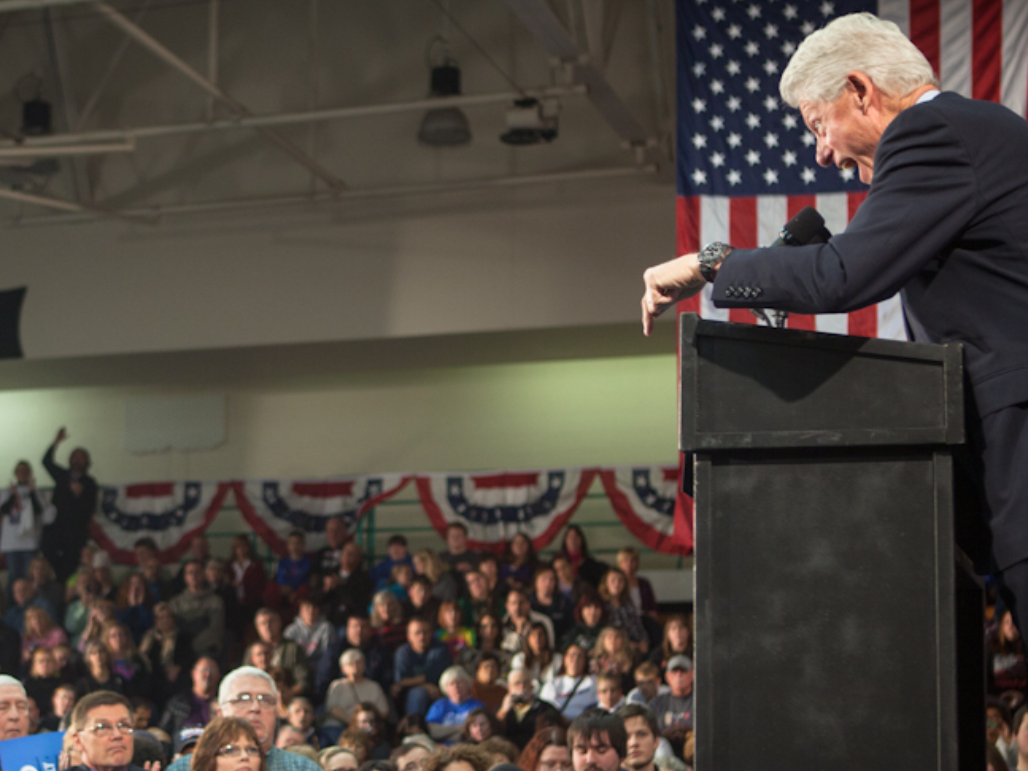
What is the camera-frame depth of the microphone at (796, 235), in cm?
250.2
